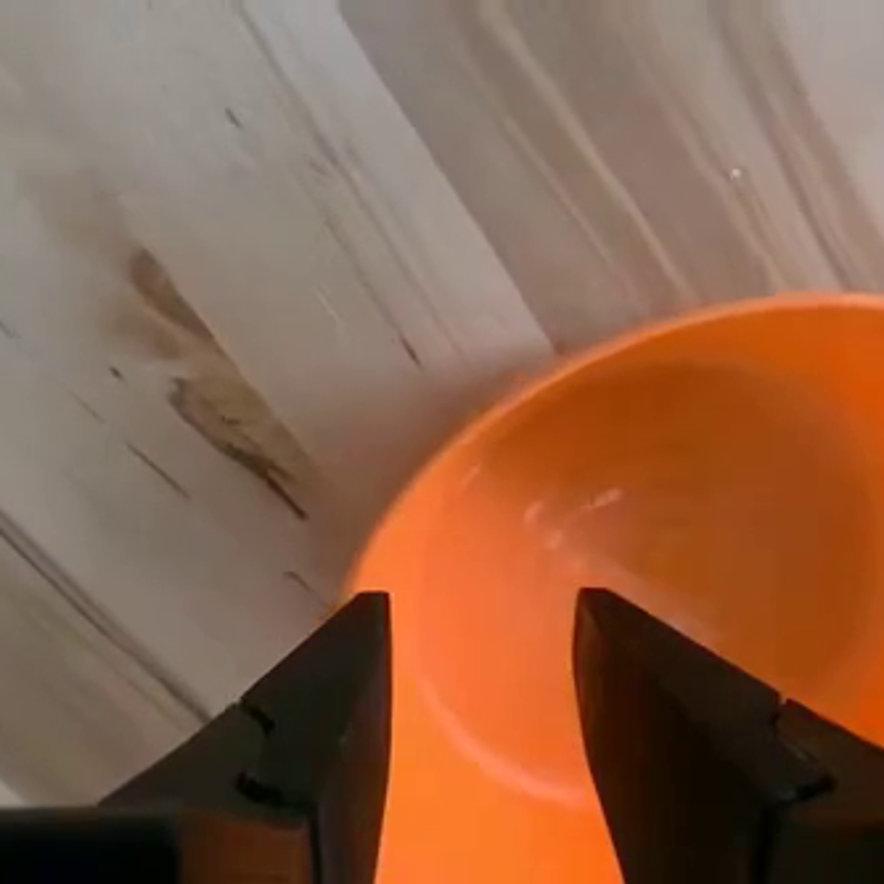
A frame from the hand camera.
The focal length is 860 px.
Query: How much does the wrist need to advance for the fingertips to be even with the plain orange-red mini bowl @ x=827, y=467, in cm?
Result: 4.6 centimetres
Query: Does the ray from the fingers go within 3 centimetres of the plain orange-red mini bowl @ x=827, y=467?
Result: no
